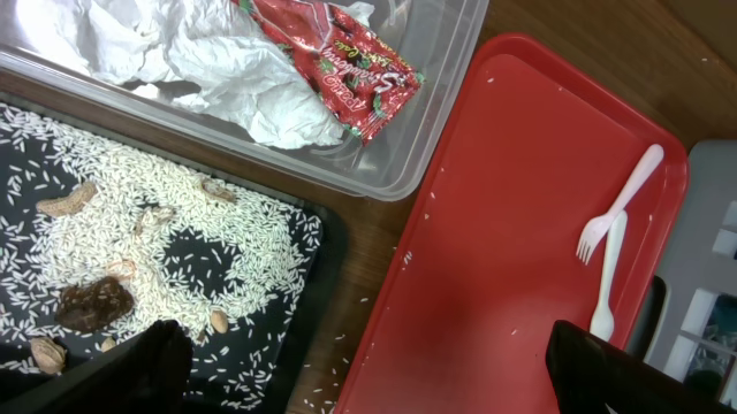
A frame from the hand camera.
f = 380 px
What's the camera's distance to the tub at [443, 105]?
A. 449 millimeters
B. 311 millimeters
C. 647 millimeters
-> B.
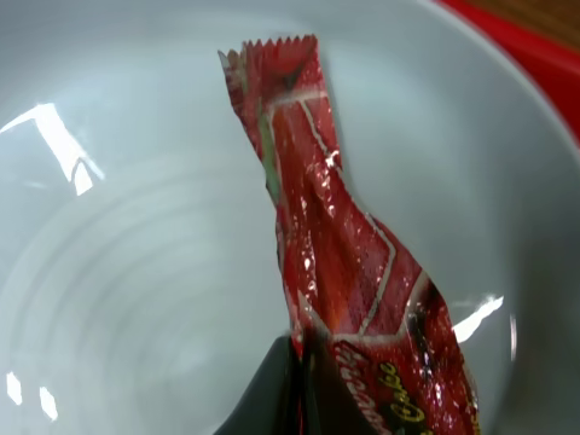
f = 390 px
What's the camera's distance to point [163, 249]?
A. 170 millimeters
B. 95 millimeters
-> B.
